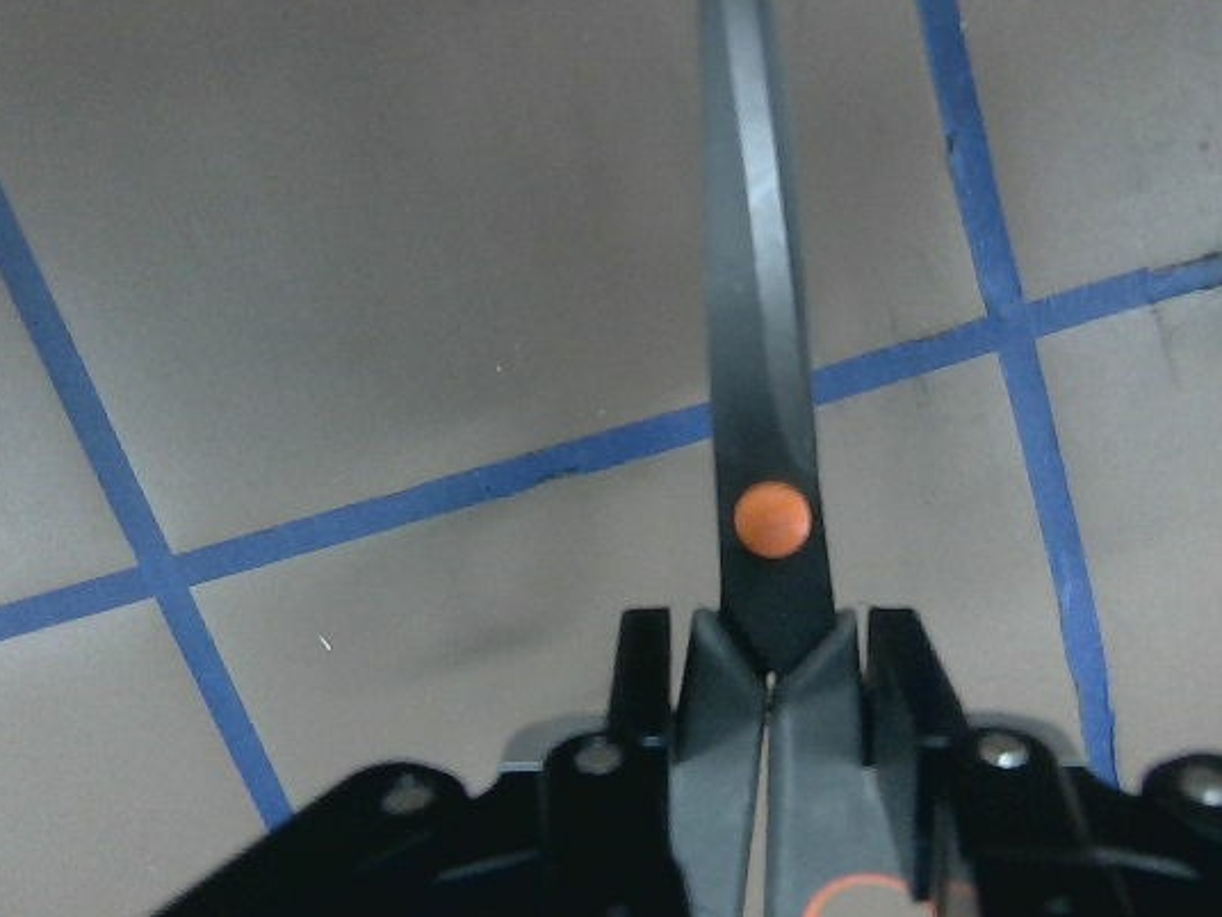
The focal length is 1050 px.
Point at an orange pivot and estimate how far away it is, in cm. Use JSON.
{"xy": [771, 518], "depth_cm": 14.1}
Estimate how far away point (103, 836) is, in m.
0.301
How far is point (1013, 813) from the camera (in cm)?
9.7
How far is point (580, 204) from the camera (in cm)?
26.8
